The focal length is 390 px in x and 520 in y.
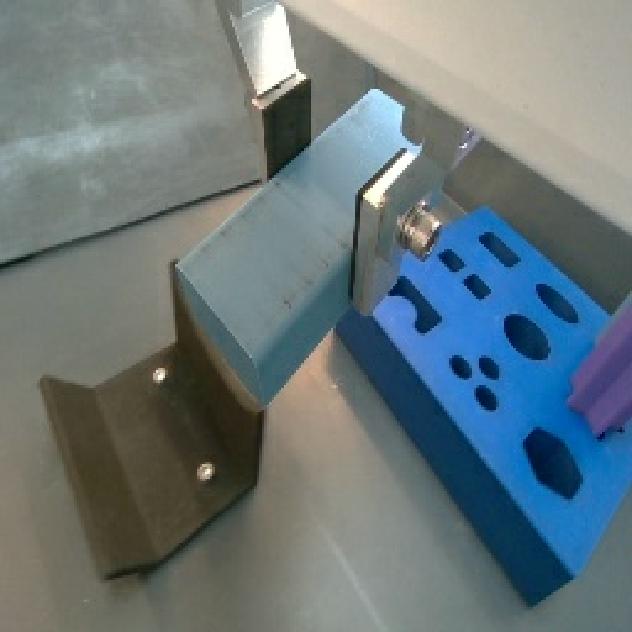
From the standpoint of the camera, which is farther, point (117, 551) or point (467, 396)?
point (467, 396)

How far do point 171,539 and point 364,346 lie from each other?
0.194 m

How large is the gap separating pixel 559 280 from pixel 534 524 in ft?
0.772

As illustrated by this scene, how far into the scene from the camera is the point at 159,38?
1.424 ft

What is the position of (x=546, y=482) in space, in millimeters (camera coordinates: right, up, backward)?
(191, -101, -307)

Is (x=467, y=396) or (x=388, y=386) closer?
(x=467, y=396)

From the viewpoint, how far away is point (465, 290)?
0.370m

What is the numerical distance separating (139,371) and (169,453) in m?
0.063

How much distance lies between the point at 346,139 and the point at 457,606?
249mm

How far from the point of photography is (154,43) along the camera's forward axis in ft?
1.414

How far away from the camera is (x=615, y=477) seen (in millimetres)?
281

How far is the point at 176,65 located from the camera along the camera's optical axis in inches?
17.48

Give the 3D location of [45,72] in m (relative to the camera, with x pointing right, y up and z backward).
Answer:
(-0.258, 0.179, -0.374)

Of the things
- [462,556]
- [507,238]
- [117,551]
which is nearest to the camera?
[117,551]

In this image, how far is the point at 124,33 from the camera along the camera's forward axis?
0.414 metres

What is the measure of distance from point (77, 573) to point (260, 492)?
0.394ft

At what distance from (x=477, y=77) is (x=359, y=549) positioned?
0.850 feet

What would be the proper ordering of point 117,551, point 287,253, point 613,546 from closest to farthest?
point 287,253 → point 117,551 → point 613,546

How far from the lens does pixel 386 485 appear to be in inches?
11.97

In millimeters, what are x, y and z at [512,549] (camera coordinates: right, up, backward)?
(144, -124, -270)

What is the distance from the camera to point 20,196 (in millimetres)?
360

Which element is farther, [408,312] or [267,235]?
[408,312]

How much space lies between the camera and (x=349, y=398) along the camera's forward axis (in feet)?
1.124
